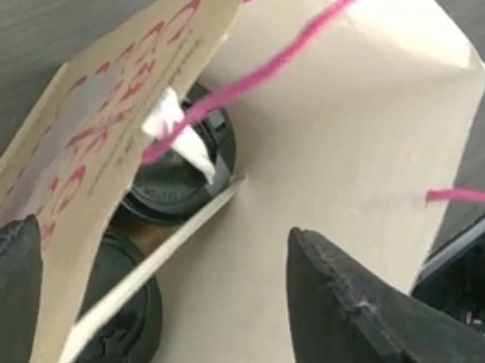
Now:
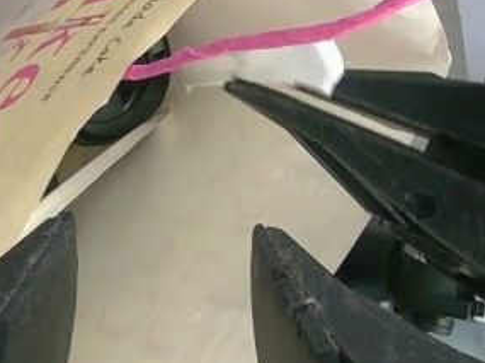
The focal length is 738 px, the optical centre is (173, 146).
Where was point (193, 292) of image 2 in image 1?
[283, 345]
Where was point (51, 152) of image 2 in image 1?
[91, 240]
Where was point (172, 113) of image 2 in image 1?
[247, 178]
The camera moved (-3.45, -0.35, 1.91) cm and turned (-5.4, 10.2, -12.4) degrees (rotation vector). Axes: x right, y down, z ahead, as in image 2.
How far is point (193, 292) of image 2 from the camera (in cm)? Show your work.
Match in image 1: (283, 345)
Lens distortion: small
Corrected for the turn = (283, 345) rotated by (5.4, -10.2, 12.4) degrees = (114, 276)
Shift in x = 114 - 193 = -79 px
Pixels from centre = 114 - 173 = -59 px
Depth = (focal length × move right - pixels from centre × move ahead) / shift = (738 × (-3.45) - (-59) × 1.91) / (-79) = (-2546.1 - (-112.69)) / (-79) = -2433.41 / (-79) = 30.8 cm
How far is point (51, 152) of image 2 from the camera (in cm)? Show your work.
Match in image 1: (91, 240)
Lens distortion: small
Corrected for the turn = (91, 240) rotated by (5.4, -10.2, 12.4) degrees = (-56, 138)
Shift in x = -56 - 51 = -107 px
Pixels from centre = -56 - 173 = -229 px
Depth = (focal length × move right - pixels from centre × move ahead) / shift = (738 × (-3.45) - (-229) × 1.91) / (-107) = (-2546.1 - (-437.39)) / (-107) = -2108.71 / (-107) = 19.7 cm
